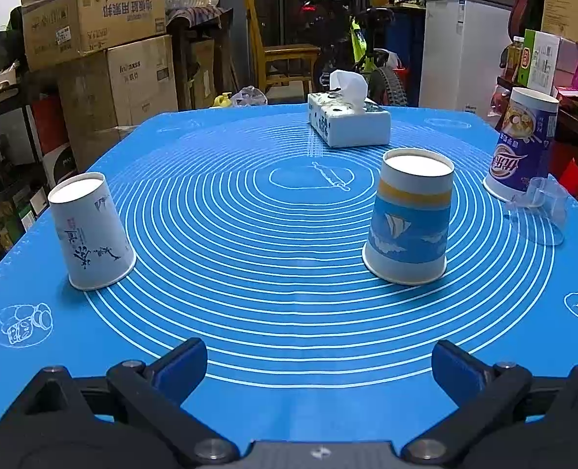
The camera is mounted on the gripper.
[request] Estimate, in the real 3D scene, the distance from the tall purple cup seen at (522, 149) to the point at (516, 323). Answer in a sentence.
[reply] The estimated distance from the point at (516, 323) to the tall purple cup seen at (522, 149) is 19.8 centimeters.
[request] From where this photo was taken, how far away is the white paper cup seen at (91, 231)? Answer in a sentence.
[reply] The distance between the camera and the white paper cup seen at (91, 231) comes out to 24.0 centimeters.
[request] Range to the blue sailboat cup? Answer in a sentence.
[reply] The range from the camera to the blue sailboat cup is 22.6 centimeters.
[request] Point to the tissue box, then give the depth in centimetres.
[reply] (350, 121), 44.5 centimeters
